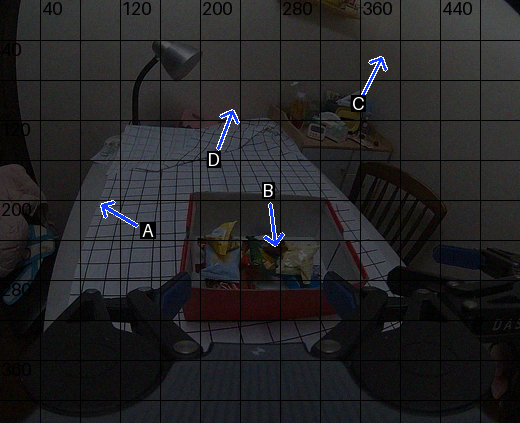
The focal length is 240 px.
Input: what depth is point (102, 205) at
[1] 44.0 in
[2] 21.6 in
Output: 2
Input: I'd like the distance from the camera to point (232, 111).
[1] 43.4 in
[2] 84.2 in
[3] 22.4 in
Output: 1
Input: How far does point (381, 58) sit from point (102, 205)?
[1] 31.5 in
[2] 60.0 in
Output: 2
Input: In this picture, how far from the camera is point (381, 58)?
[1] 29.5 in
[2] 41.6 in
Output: 2
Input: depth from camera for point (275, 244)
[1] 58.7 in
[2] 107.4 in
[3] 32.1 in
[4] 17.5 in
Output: 4
